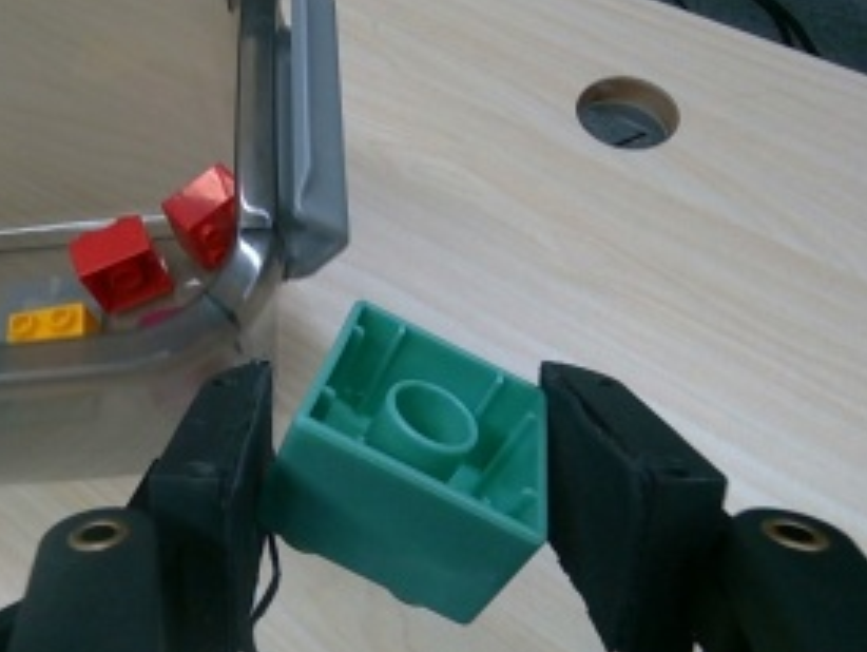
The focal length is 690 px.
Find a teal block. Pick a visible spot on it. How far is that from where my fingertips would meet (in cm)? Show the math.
Where the fingertips would meet: at (401, 410), depth ≈ 11.2 cm
Teal block: at (406, 489), depth ≈ 8.3 cm
Ahead = object depth - fingertip depth = 8.3 - 11.2 = -2.9 cm
Right of the fingertips ≈ -0.2 cm
Down from the fingertips ≈ 0.8 cm
Straight-line distance = sqrt(ahead^2 + right^2 + down^2) = sqrt((-2.9)^2 + (-0.2)^2 + 0.8^2) = 3.0 cm
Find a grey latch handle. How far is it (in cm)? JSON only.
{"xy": [311, 185], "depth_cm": 16.7}
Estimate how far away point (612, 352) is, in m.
0.287
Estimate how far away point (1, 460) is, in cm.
23.8
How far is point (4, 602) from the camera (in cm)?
25.7
